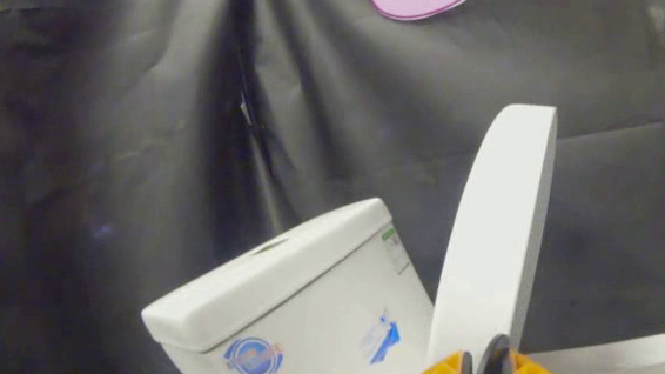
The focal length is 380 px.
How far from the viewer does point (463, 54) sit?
0.657 m

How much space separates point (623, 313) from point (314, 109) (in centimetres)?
81.0

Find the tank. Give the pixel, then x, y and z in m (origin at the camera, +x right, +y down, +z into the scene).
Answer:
(288, 312), at (-0.045, 0.121, 0.324)

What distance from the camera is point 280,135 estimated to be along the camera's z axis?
791 mm

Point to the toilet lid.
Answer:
(492, 240)

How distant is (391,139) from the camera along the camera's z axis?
0.783 meters

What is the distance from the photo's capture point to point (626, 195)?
0.523 m

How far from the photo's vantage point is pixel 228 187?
687 millimetres

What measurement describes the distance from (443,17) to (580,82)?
30.3 centimetres

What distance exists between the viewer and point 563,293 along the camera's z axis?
63.7 centimetres

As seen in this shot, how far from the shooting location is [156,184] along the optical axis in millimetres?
588

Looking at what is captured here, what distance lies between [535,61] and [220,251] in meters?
0.653

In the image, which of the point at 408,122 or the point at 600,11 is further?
the point at 408,122

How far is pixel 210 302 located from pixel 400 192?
577mm

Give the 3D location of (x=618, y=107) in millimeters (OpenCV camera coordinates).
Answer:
(463, -168, 503)

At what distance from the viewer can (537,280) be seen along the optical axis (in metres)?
0.664

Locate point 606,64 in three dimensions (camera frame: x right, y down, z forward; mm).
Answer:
(438, -256, 501)

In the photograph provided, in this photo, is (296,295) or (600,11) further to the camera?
(600,11)

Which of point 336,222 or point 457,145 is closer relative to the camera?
point 336,222
